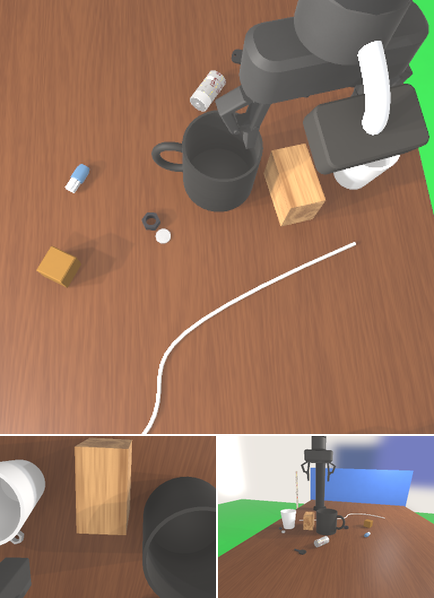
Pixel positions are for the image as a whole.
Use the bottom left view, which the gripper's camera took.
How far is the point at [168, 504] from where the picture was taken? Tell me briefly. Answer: Relative to the camera, the point at [168, 504] sits at a depth of 22.9 centimeters.
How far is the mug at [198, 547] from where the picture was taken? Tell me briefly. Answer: Relative to the camera, the mug at [198, 547] sits at a depth of 30.9 centimeters.
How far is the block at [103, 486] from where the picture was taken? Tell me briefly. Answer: Relative to the camera, the block at [103, 486] sits at a depth of 23.5 centimeters.
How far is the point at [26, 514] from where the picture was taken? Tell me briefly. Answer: Relative to the camera, the point at [26, 514] sits at a depth of 24.2 centimeters.
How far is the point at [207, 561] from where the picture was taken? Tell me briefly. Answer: Relative to the camera, the point at [207, 561] sits at a depth of 28.6 centimeters.
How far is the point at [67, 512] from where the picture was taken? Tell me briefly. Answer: Relative to the camera, the point at [67, 512] sits at a depth of 31.7 centimeters.
